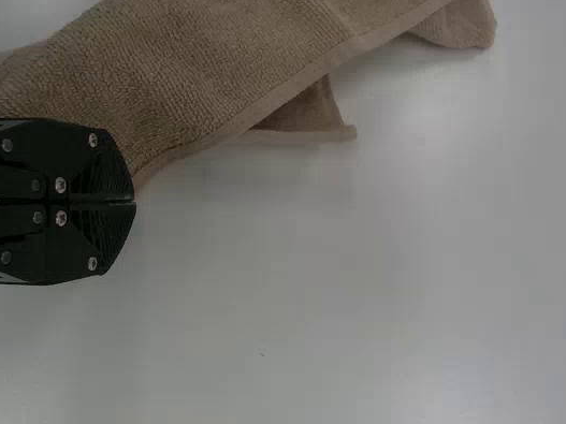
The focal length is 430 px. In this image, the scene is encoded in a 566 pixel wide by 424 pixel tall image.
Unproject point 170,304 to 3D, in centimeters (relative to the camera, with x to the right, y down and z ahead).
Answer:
(-5.3, 4.3, 19.7)

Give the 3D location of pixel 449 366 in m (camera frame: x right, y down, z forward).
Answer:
(0.091, 0.085, 0.234)

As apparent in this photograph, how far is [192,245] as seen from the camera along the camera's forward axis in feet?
0.68

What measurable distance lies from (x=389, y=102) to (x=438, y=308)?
0.13m

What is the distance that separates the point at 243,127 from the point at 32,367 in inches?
5.63

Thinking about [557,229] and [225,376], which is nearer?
[225,376]

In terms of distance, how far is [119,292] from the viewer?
0.19m

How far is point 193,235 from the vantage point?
210mm

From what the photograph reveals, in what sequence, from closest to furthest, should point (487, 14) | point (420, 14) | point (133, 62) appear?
point (133, 62)
point (420, 14)
point (487, 14)

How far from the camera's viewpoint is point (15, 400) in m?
0.17

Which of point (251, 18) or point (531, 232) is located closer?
point (251, 18)

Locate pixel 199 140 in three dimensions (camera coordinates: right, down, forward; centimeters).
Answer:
(-4.1, -3.5, 20.6)

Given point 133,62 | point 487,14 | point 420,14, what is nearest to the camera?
point 133,62

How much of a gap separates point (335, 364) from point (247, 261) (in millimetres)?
68

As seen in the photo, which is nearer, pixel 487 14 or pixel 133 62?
pixel 133 62

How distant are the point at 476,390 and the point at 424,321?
0.05 m

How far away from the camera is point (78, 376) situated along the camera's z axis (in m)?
0.18

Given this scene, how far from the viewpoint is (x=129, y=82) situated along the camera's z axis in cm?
19.2

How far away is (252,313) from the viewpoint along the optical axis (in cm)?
20.8

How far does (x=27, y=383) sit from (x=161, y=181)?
10.5cm

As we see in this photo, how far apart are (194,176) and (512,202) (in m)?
0.21

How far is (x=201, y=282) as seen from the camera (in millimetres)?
204

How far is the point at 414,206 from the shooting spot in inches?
10.09
